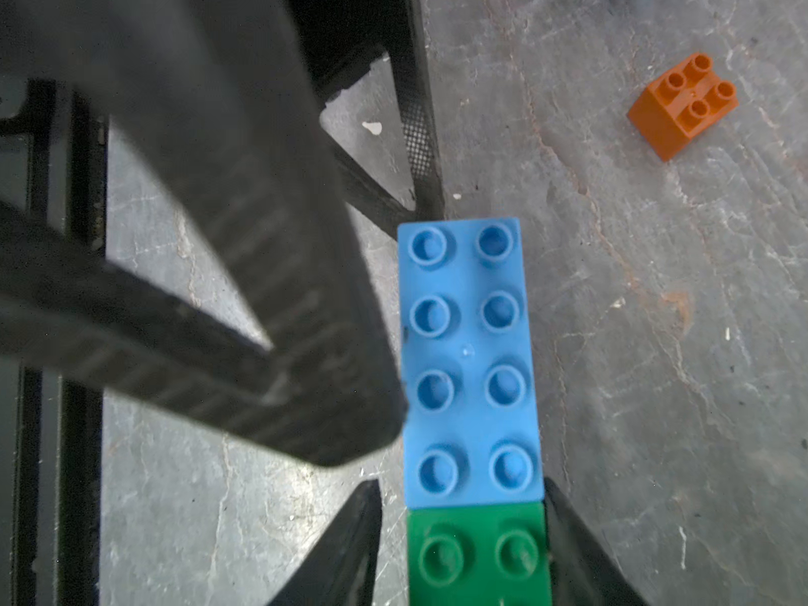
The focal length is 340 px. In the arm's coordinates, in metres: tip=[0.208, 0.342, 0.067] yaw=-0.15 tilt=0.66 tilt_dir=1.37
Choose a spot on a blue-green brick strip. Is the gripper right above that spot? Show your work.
Blue-green brick strip: pixel (469, 367)
Where the gripper would land: (456, 495)
Offset right in the image ≈ 0.002 m
Offset up in the image ≈ 0.033 m
Image right, in the arm's axes = (cos(yaw), sin(yaw)) = (cos(-0.15), sin(-0.15)) = (0.989, -0.149)
Image up, in the arm's axes = (-sin(yaw), cos(yaw)) = (0.149, 0.989)
Move = offset right · image right + offset up · image up = 0.002 · (0.989, -0.149) + 0.033 · (0.149, 0.989) = (0.007, 0.032) m
Goal = tip + move = (0.208, 0.342) + (0.007, 0.032) = (0.215, 0.374) m
Length of the move = √(0.007² + 0.032²) = 0.033 m
Lined up (within 0.02 m)? 0.033 ≥ 0.02, so no
